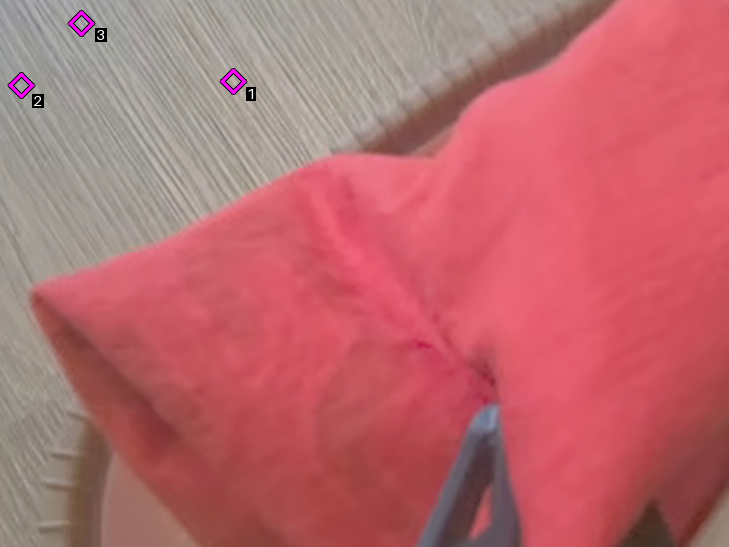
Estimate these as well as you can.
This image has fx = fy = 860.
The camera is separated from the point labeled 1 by 16.6 in.
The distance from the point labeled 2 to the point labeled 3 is 1.5 in.
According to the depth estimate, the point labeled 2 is 17.4 in from the camera.
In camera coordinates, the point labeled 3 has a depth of 17.5 in.
